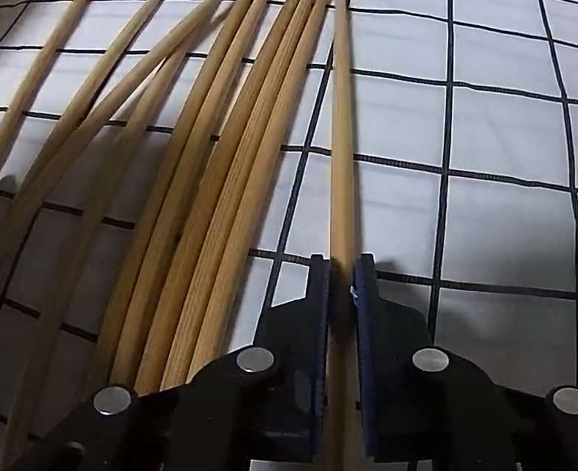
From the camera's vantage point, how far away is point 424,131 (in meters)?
0.149

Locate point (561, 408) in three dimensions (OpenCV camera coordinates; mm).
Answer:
(44, 31, 62)

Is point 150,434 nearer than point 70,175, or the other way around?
point 150,434

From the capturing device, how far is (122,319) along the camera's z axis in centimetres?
13.0

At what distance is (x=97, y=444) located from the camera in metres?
0.062

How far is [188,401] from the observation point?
2.83 inches

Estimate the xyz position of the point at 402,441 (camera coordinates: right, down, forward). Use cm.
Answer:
(1.8, 3.5, 6.9)

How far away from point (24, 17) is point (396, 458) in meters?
0.272

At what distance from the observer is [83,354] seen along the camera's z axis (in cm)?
12.8

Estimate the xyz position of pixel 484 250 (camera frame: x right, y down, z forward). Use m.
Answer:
(0.059, 0.006, 0.130)

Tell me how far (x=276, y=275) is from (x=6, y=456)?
0.111 m

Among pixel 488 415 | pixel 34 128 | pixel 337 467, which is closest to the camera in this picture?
pixel 488 415

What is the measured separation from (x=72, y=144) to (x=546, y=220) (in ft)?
0.566

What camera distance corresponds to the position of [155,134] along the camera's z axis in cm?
15.9

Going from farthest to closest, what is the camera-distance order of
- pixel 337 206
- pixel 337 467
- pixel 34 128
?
pixel 34 128 > pixel 337 206 > pixel 337 467

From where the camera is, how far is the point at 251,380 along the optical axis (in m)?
0.077

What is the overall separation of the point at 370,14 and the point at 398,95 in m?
0.049

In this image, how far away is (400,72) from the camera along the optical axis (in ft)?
0.527

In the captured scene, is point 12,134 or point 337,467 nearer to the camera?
point 337,467

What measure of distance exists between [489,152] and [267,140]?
0.252ft

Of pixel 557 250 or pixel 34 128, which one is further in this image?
pixel 34 128

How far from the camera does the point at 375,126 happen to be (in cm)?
15.2

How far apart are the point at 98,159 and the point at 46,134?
0.035 m
